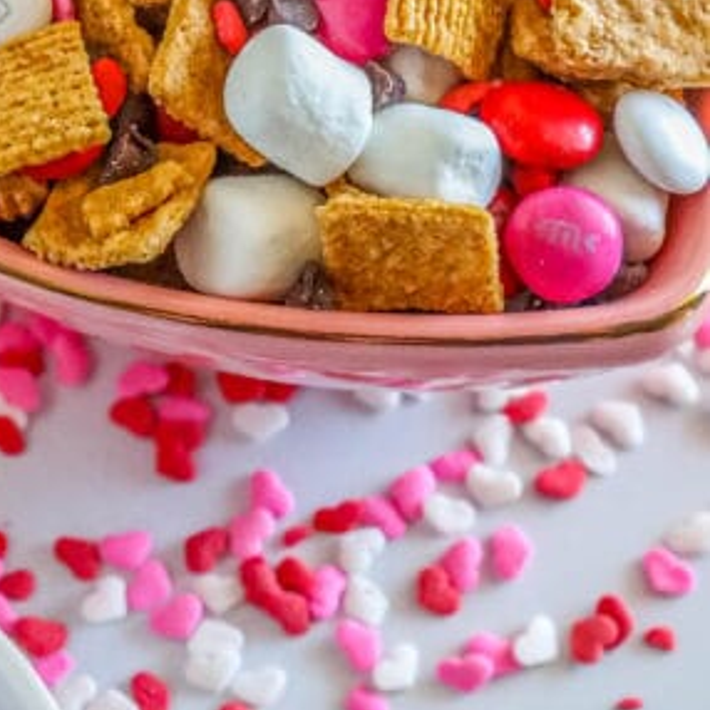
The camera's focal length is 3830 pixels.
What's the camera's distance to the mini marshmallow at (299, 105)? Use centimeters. Approximately 40.4 cm.
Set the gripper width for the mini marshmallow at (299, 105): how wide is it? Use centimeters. Approximately 1.4 cm.
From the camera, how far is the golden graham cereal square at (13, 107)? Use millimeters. Approximately 408 mm.
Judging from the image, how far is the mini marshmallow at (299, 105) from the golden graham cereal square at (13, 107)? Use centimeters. Approximately 3.0 cm.
